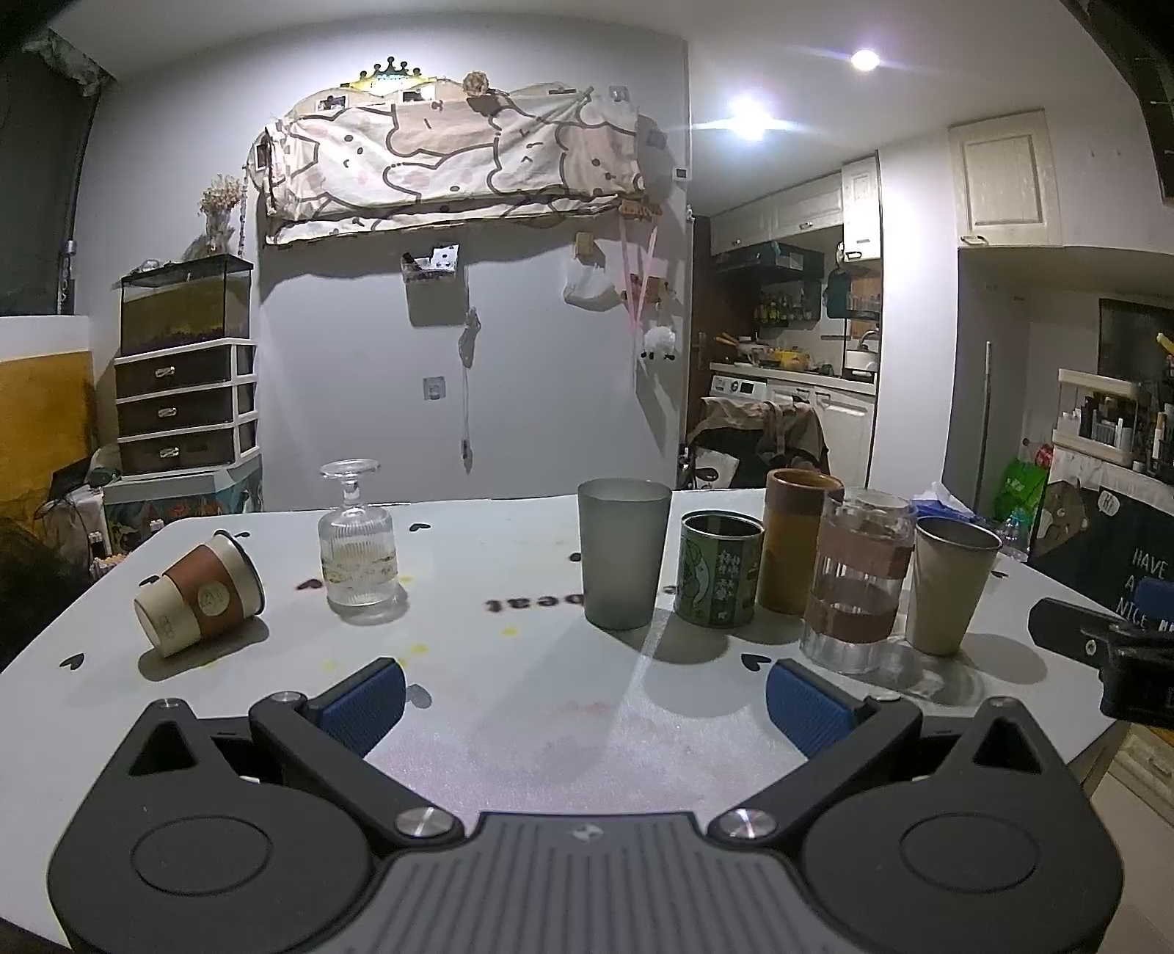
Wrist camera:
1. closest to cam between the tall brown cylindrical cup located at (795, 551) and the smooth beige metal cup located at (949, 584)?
The smooth beige metal cup is closer to the camera.
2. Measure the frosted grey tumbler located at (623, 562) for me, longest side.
About 5.1 in, I think.
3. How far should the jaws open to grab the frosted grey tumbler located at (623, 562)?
Somewhere near 2.6 in.
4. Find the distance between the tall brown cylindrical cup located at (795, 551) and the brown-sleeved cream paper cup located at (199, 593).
About 19.9 in.
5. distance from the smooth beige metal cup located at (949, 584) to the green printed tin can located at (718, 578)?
It comes to 7.7 in.
